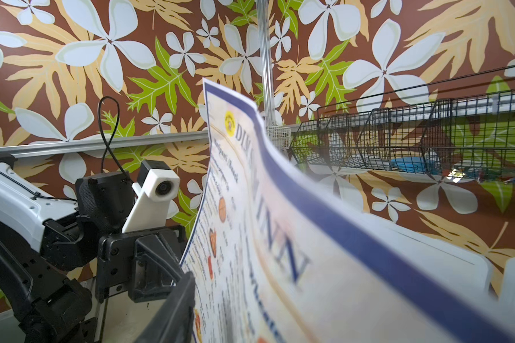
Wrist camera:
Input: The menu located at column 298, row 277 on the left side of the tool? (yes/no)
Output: No
